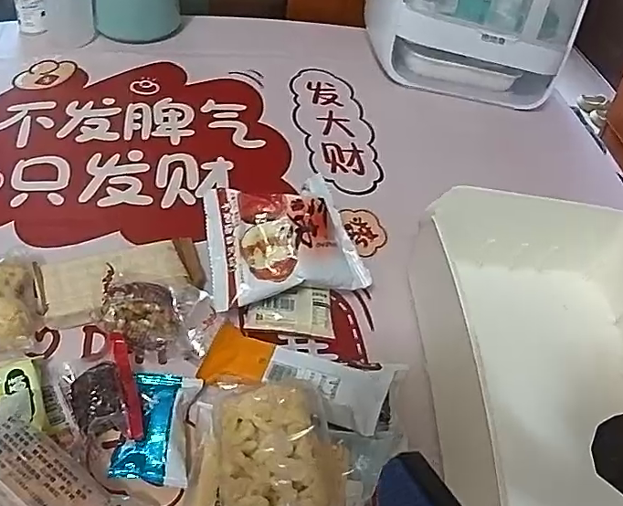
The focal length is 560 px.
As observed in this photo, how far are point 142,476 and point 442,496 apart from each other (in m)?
0.258

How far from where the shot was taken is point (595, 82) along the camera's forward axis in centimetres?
255.0

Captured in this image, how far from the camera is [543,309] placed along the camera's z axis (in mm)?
471

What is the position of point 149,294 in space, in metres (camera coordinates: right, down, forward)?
(-0.109, 0.028, 0.366)

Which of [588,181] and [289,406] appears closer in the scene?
[289,406]

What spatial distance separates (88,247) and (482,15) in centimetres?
50.9

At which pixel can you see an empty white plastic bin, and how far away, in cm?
(550, 361), 43.7 cm

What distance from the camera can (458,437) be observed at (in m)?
0.338

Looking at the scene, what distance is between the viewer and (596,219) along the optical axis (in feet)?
1.508

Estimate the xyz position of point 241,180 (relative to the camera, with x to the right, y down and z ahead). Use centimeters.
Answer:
(-6.1, -6.5, 50.1)

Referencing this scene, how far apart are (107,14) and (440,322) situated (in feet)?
1.691

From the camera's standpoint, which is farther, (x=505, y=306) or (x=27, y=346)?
(x=505, y=306)

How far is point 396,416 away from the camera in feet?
1.217

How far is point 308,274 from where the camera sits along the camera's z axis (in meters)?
0.386

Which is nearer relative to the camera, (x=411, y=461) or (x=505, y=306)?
(x=411, y=461)

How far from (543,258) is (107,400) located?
0.388 m

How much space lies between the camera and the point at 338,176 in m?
0.529

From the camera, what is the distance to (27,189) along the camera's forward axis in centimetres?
44.6

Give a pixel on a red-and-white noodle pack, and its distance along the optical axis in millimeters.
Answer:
(280, 247), 385 millimeters
